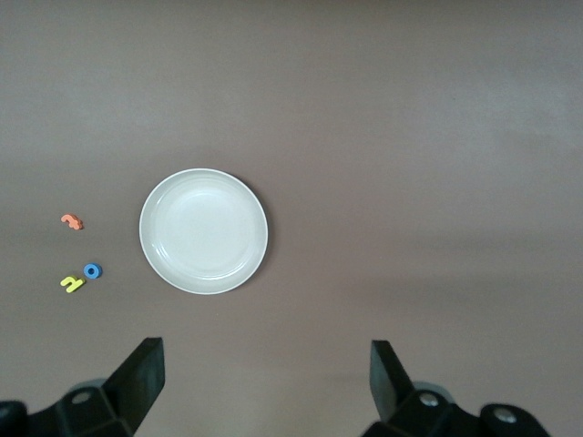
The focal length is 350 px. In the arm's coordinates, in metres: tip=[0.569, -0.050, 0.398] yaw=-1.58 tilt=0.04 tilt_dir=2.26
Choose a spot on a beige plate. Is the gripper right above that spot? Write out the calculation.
Beige plate: pixel (202, 232)
Where the gripper would land: (292, 221)
Gap right in the image ≈ -0.144 m
Gap up in the image ≈ -0.015 m
Image right, in the arm's axes = (cos(yaw), sin(yaw)) = (cos(-1.58), sin(-1.58)) = (-0.009, -1.000)
Image up, in the arm's axes = (-sin(yaw), cos(yaw)) = (1.000, -0.009)
Move = gap right * image right + gap up * image up = -0.144 * (-0.009, -1.000) + (-0.015) * (1.000, -0.009) = (-0.014, 0.144) m
Target = tip + move = (0.569, -0.050) + (-0.014, 0.144) = (0.555, 0.094) m
Length of the move = sqrt((-0.014)^2 + 0.144^2) = 0.145 m
Lined up (within 0.02 m)? 0.145 >= 0.02, so no
